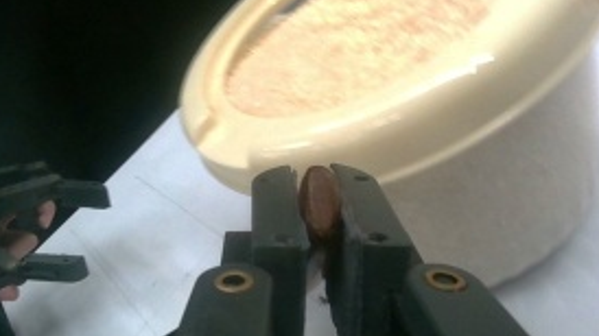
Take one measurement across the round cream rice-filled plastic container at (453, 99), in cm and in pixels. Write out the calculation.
Real size ≈ 19.7 cm
Opposite edges: (194, 60), (598, 107)
Apparent size = √((598 - 194)² + (107 - 60)²) = 407 px
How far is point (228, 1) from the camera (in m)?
1.369
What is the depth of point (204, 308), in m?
0.065
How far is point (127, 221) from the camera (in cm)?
49.8
